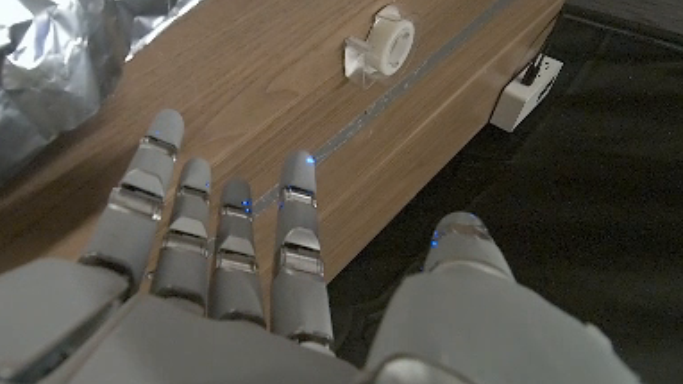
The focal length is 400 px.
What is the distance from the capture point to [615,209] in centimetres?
67.3

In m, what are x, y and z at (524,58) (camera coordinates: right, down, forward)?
(0.303, -0.208, 0.765)

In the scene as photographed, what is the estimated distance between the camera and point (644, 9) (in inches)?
70.38

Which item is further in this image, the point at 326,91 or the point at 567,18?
the point at 567,18

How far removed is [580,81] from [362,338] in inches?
24.61

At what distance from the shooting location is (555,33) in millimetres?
894

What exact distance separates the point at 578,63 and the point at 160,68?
2.813 ft

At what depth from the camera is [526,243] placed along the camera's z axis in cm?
64.0

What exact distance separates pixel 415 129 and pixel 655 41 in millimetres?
587

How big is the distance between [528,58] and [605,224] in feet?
0.97

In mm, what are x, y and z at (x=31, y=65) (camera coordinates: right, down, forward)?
(-125, -48, 147)

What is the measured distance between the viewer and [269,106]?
29.4 centimetres

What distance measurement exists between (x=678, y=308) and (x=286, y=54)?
588 millimetres

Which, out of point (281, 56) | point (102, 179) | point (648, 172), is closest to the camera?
point (102, 179)

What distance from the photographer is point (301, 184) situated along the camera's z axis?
16.0 centimetres

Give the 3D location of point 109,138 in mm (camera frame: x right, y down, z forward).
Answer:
(-126, -27, 201)

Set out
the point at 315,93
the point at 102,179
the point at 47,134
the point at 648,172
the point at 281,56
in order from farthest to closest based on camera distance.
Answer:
the point at 648,172 → the point at 315,93 → the point at 281,56 → the point at 102,179 → the point at 47,134

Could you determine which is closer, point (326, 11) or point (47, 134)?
point (47, 134)

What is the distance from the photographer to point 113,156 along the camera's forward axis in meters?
0.21

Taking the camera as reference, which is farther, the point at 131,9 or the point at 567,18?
the point at 567,18

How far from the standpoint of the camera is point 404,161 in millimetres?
577

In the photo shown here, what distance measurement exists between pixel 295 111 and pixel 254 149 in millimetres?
46

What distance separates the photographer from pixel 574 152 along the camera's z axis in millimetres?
751
